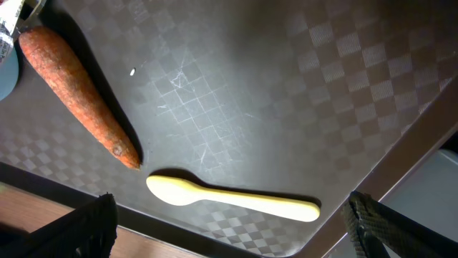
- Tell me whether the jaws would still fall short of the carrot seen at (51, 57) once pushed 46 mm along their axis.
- Yes.
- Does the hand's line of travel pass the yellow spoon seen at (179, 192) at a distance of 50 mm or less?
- No.
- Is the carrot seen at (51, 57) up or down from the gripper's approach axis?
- Up.
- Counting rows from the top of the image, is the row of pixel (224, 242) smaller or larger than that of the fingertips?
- Larger.
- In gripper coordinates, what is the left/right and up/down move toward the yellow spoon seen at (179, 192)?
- 45 mm left, 73 mm down.
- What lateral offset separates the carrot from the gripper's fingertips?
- 114 mm left.
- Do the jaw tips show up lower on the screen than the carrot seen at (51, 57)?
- Yes.
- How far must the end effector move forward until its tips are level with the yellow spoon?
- 99 mm.
